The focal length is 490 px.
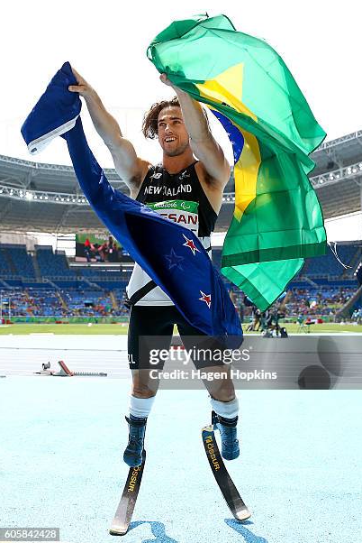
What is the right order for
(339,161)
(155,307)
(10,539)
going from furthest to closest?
(339,161), (155,307), (10,539)

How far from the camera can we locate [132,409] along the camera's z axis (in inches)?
118

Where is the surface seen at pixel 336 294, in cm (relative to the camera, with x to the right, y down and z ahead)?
(1560, 231, 4879)

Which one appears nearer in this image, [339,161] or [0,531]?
[0,531]

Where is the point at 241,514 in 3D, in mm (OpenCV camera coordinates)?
(349, 1393, 2792)

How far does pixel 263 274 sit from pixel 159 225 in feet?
2.64

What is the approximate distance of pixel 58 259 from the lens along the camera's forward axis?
58.7 meters

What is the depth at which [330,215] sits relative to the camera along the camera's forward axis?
53.1 m

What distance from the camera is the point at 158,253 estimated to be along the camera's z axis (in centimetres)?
273

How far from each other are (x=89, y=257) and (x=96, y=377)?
146 feet

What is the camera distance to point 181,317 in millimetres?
2928

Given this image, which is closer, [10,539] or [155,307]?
[10,539]

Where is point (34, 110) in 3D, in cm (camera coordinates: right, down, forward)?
(-78, -86, 258)

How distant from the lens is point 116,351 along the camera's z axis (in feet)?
48.9

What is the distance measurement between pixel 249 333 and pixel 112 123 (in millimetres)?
22611

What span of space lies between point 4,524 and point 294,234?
228 centimetres

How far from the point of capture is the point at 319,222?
2.86 m

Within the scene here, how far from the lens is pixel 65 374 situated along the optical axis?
30.3 ft

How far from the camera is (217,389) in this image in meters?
2.93

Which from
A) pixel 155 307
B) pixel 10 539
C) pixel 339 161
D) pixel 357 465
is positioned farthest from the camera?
pixel 339 161

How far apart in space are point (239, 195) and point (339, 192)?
46.1 m

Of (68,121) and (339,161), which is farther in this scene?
(339,161)

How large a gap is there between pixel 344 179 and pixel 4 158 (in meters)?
28.2
